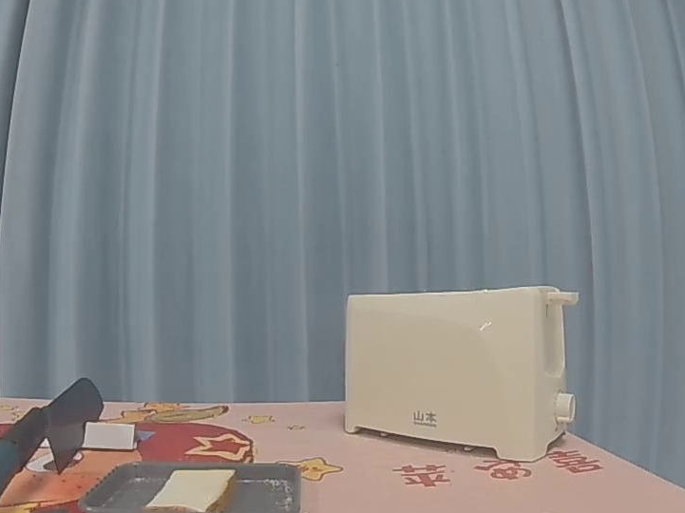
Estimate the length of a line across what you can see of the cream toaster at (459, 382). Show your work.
Actual size ~ 14.8 cm
Opposite edges: (459, 445), (461, 292)
Size in pixels = sqrt((461 - 459)**2 + (445 - 292)**2) = 153 px
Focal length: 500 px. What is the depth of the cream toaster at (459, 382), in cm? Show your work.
Distance = focal length * actual size / size in pixels = 500 * 14.8 / 153 = 48.4 cm
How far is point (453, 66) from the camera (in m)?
1.249
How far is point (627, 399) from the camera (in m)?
1.213
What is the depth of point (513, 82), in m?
1.252
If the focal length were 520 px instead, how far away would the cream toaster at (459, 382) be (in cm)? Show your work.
Distance = focal length * actual size / size in pixels = 520 * 14.8 / 153 = 50.3 cm
